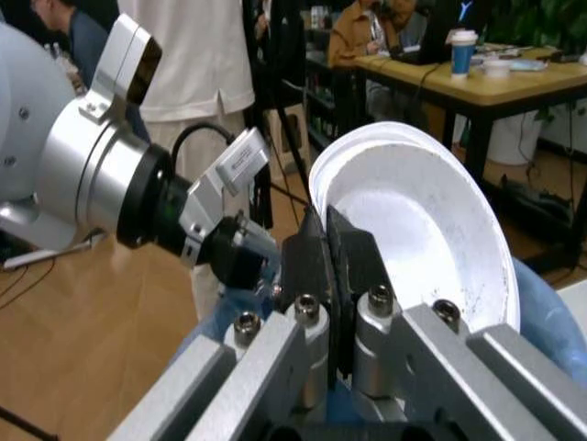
Q: i need the depth for point (403, 74)
A: 5ft
Q: Say whether point (150, 333) sits closer to the lens than point (181, 274) does. (yes/no)
A: Yes
Q: If I drew a straight line from point (28, 299) to point (181, 274), how long would it be?
A: 3ft
Q: Quick one: depth of point (28, 299)?
A: 6ft
Q: Does the camera see point (168, 276) from a shorter distance than point (457, 50)? (yes/no)
A: No
Q: Measure how far point (403, 74) and point (38, 299) are from each other.
A: 8ft
Q: Estimate the distance that separates point (457, 50) and point (150, 333).
A: 6ft
Q: Camera distance of point (38, 299)?
A: 6ft
